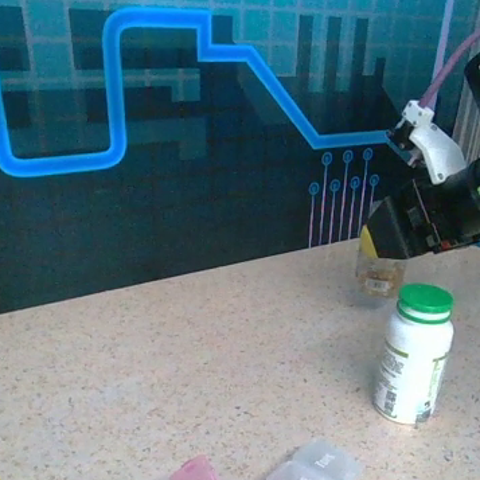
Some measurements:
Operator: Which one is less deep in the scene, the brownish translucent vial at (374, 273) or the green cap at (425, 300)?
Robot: the green cap
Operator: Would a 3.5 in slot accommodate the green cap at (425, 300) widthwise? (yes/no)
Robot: yes
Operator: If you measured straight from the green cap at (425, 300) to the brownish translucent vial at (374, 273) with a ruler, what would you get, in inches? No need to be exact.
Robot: 7 in
